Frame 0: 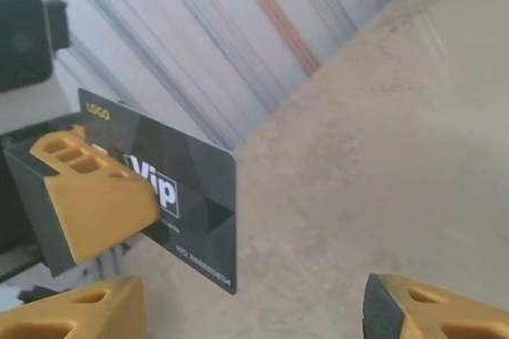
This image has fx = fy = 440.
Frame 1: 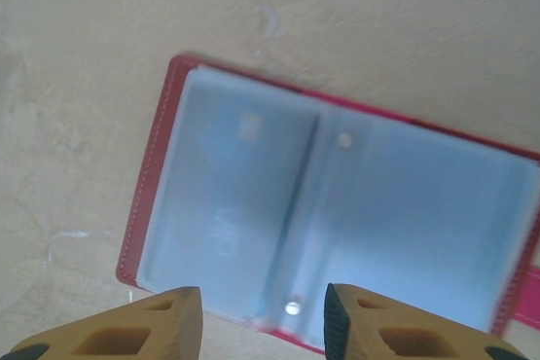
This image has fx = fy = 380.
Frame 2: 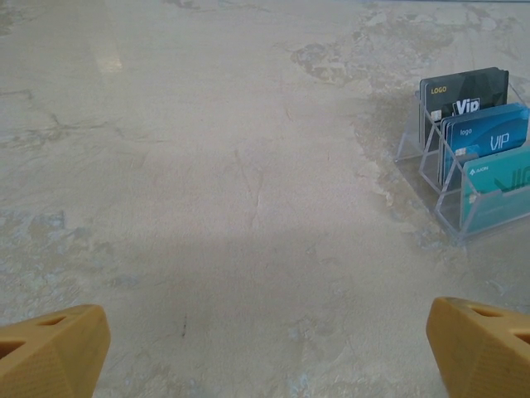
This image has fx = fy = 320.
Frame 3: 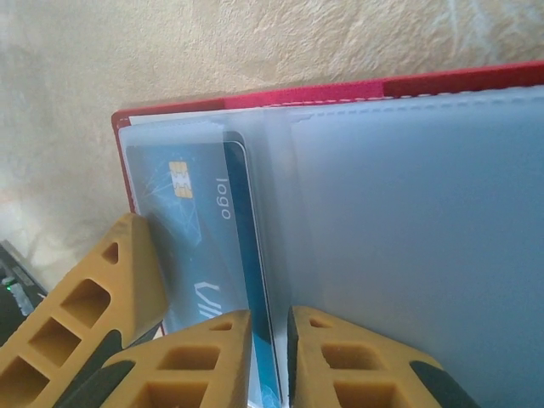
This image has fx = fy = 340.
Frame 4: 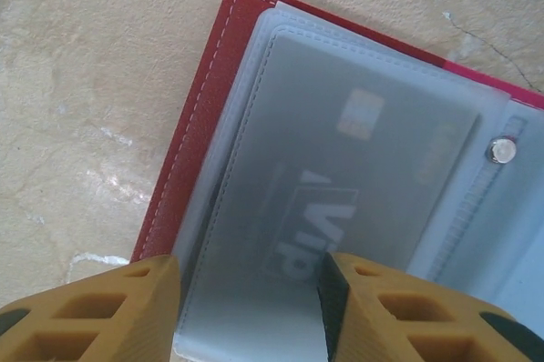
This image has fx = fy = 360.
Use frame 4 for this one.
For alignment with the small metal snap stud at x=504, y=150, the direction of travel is right.
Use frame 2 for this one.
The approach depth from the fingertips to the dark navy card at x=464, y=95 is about 214 mm.
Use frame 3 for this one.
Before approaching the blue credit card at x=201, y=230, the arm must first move 22 mm to the left and 20 mm up.
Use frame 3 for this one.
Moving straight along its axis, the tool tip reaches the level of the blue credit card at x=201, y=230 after 17 mm.
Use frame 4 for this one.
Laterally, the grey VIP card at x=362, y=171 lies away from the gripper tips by 27 mm to the right.
